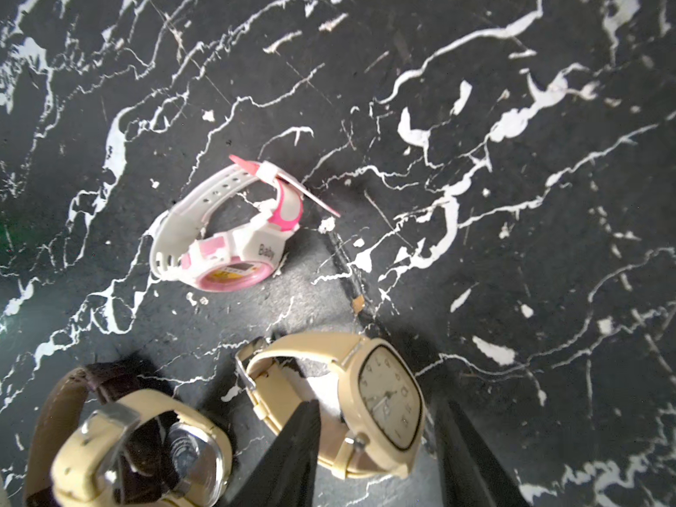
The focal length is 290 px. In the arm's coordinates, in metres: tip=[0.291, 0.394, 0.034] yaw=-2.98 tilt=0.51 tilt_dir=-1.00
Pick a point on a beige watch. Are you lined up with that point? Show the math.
Beige watch: pixel (389, 400)
Where the gripper would land: (382, 414)
Gap right in the picture ≈ 0.003 m
Gap up in the picture ≈ 0.005 m
Picture right, in the arm's axes = (cos(yaw), sin(yaw)) = (cos(-2.98), sin(-2.98)) = (-0.987, -0.161)
Picture up, in the arm's axes = (-sin(yaw), cos(yaw)) = (0.161, -0.987)
Move = gap right × picture right + gap up × picture up = 0.003 × (-0.987, -0.161) + 0.005 × (0.161, -0.987) = (-0.002, -0.005) m
New position = tip + move = (0.291, 0.394) + (-0.002, -0.005) = (0.289, 0.389) m
Distance to move = √((-0.002)² + (-0.005)²) = 0.005 m
Lined up (within 0.02 m)? 0.005 < 0.02, so yes
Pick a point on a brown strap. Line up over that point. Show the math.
Brown strap: pixel (144, 450)
Where the gripper would land: (382, 414)
Gap right in the picture ≈ -0.111 m
Gap up in the picture ≈ -0.035 m
Picture right, in the arm's axes = (cos(yaw), sin(yaw)) = (cos(-2.98), sin(-2.98)) = (-0.987, -0.161)
Picture up, in the arm's axes = (-sin(yaw), cos(yaw)) = (0.161, -0.987)
Move = gap right × picture right + gap up × picture up = -0.111 × (-0.987, -0.161) + (-0.035) × (0.161, -0.987) = (0.104, 0.052) m
New position = tip + move = (0.291, 0.394) + (0.104, 0.052) = (0.395, 0.446) m
Distance to move = √(0.104² + 0.052²) = 0.116 m
Lined up before the move (within 0.02 m)? 0.116 ≥ 0.02, so no
